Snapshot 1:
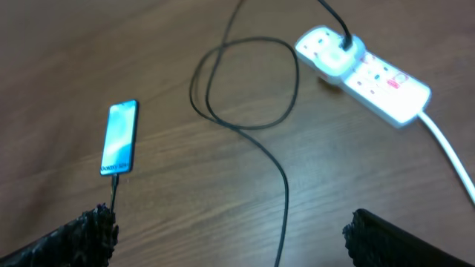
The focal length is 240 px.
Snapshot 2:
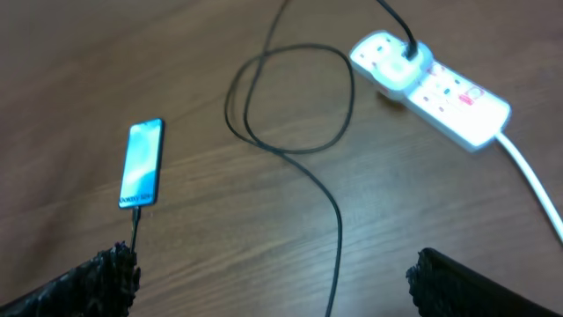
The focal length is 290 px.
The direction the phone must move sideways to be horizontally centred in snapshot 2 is right.
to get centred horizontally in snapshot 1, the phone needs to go right.
